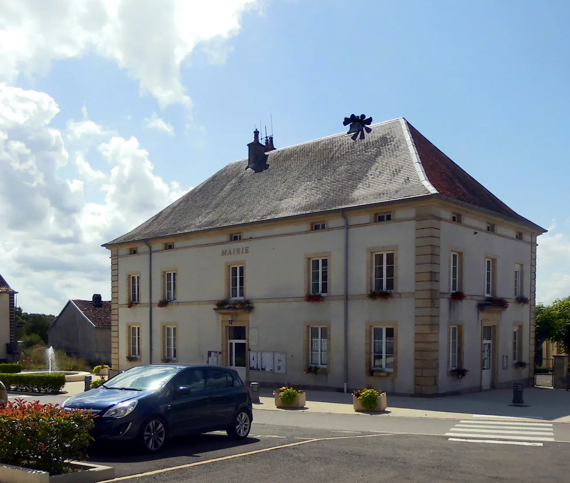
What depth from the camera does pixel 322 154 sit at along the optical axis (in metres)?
29.5

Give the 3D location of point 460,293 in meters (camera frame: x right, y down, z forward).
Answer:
(6.06, 1.82, 23.28)

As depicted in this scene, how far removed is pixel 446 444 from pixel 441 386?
34.4 feet

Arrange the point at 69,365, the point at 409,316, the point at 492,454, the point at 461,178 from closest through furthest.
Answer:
the point at 492,454, the point at 409,316, the point at 461,178, the point at 69,365

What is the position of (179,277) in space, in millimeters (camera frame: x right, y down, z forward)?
(-4940, 1702, 31641)

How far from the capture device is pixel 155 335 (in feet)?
108

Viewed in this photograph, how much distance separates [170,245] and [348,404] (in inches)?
573

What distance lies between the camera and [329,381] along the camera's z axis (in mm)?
24891

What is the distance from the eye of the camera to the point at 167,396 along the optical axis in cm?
1113

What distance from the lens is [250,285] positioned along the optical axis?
2817 centimetres

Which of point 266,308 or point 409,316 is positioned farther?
point 266,308

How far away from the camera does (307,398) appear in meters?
22.8

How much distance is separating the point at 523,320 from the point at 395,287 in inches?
340

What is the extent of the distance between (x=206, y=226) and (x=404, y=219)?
10.6 meters

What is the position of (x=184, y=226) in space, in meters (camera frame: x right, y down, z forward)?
(-4.74, -0.69, 31.81)

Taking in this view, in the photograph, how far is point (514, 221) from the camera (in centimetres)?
2727

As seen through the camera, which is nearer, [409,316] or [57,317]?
[409,316]

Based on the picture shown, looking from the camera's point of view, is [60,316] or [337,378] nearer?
[337,378]

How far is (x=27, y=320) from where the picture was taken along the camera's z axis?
78.5 m

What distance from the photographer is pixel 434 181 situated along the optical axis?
23.7m

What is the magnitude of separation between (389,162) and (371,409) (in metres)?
10.4

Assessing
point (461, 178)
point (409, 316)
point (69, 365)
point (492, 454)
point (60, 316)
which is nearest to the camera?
point (492, 454)

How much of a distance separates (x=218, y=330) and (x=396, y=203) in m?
10.7
